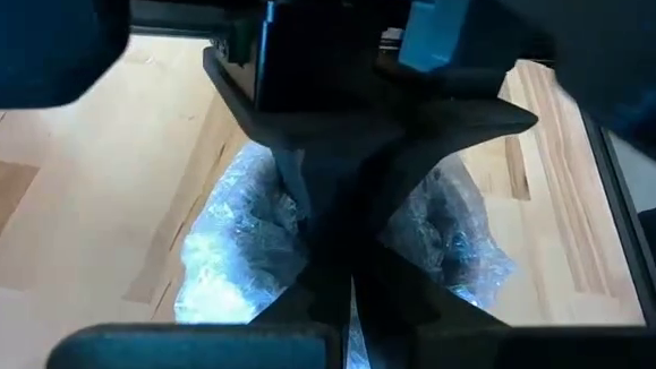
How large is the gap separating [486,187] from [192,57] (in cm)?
24.7

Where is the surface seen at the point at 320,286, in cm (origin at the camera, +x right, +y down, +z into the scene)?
(-0.2, 1.9, 7.0)

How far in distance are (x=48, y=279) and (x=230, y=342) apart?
216 millimetres

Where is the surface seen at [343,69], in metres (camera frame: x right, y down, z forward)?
(0.003, -0.026, 0.082)

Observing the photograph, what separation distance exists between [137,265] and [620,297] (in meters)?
0.302

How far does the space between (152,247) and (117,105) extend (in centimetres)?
11.3

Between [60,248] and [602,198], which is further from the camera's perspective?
[602,198]

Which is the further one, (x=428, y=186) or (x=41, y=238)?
(x=41, y=238)

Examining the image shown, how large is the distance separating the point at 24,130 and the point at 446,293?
28.2cm

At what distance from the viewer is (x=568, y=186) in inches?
11.14

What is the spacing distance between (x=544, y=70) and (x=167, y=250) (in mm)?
359

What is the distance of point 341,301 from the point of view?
0.066 m

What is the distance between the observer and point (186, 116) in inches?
10.19

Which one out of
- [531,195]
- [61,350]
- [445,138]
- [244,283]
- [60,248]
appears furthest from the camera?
[531,195]

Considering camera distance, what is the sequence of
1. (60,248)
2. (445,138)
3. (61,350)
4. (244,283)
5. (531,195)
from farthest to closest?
(531,195), (60,248), (244,283), (445,138), (61,350)

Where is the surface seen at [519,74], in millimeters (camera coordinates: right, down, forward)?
(176, -102, 341)

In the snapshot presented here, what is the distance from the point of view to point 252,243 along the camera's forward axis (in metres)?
0.134

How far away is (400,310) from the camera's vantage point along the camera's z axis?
64 millimetres

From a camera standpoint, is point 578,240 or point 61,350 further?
point 578,240

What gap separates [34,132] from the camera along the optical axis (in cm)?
23.4

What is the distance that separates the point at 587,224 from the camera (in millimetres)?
267

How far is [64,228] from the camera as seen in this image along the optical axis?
20.7 cm

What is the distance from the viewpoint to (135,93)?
0.262 meters
